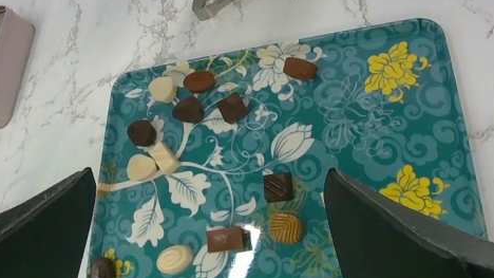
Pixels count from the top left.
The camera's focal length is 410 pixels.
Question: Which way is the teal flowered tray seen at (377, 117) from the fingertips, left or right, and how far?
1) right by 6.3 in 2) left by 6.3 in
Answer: 1)

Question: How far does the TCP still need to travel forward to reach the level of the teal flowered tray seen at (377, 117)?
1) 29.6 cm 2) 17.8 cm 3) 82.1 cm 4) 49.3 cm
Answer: 2)

